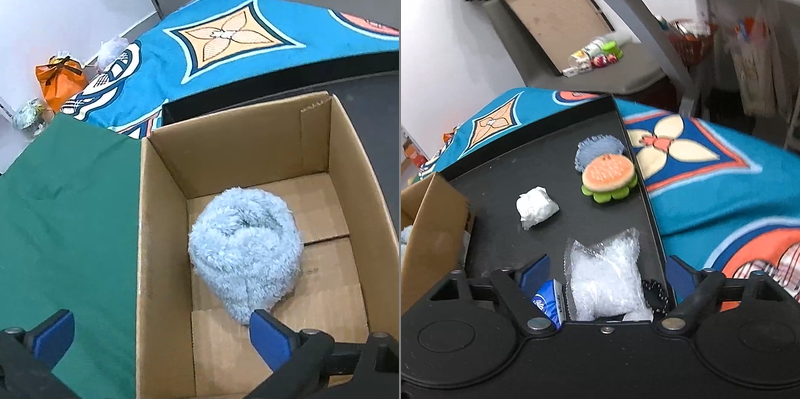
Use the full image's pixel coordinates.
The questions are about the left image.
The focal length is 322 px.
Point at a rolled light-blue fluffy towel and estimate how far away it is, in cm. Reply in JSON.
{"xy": [247, 247], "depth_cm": 18.6}
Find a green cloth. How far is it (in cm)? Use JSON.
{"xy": [46, 226], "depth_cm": 37.5}
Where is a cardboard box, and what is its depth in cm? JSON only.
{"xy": [383, 226], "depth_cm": 14.1}
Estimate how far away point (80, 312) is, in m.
0.30
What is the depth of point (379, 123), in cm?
24.8
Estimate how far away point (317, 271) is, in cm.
21.6
